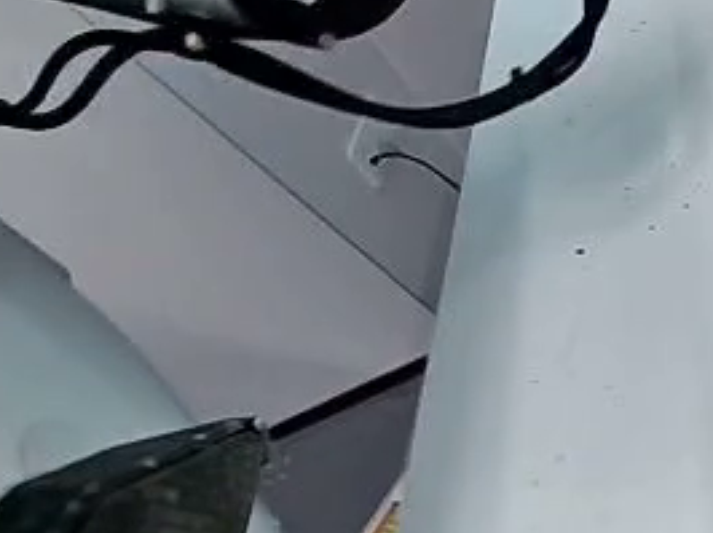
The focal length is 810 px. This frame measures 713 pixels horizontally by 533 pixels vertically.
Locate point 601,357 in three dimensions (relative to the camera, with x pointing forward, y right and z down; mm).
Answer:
(259, 80, 29)

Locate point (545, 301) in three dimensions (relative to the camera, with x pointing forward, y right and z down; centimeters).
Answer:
(30.5, 7.1, 1.2)

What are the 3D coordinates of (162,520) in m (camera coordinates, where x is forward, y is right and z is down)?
(0.078, -0.018, 0.024)

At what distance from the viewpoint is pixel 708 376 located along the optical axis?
0.22 meters

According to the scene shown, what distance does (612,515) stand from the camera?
20.8 cm

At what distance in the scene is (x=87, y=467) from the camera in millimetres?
82

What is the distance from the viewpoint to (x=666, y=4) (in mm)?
412

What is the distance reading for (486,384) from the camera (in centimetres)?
29.3

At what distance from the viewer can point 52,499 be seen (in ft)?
0.24

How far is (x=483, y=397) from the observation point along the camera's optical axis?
0.945ft

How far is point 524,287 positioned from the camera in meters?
0.32

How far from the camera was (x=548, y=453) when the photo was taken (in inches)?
9.59

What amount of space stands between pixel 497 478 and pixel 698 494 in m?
0.07
